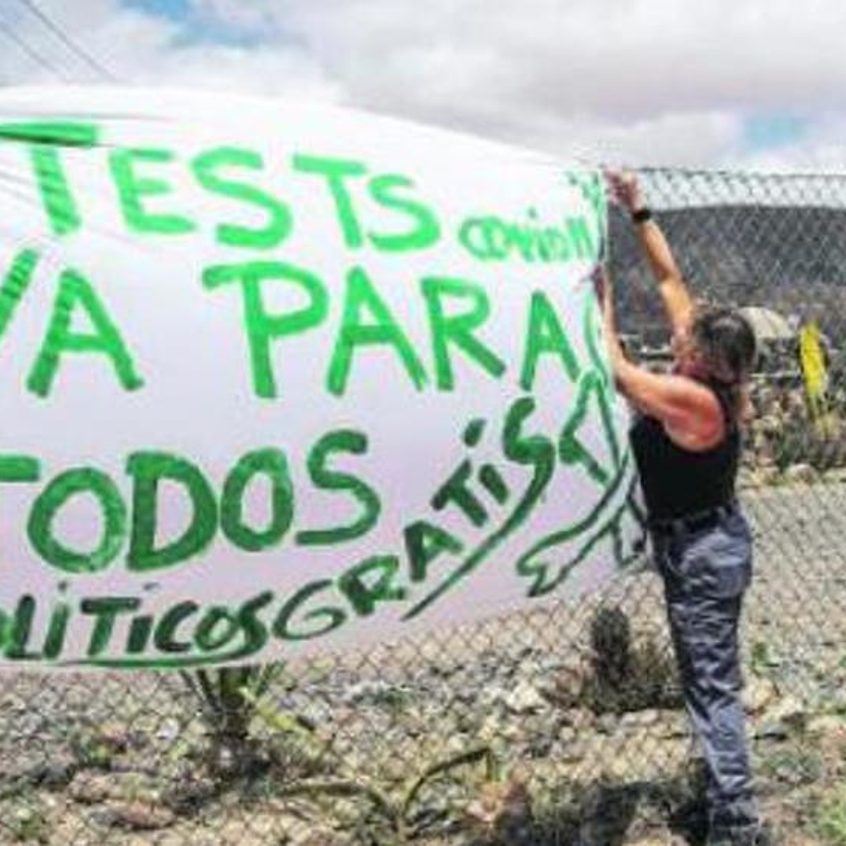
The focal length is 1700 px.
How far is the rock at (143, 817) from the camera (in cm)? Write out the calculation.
Opposite edges: (103, 813), (175, 822)
Real size: about 21.4 cm
Apparent size = sqrt((175 - 103)^2 + (822 - 813)^2) = 73 px
Depth = focal length * real size / apparent size = 1700 * 21.4 / 73 = 498.4 cm
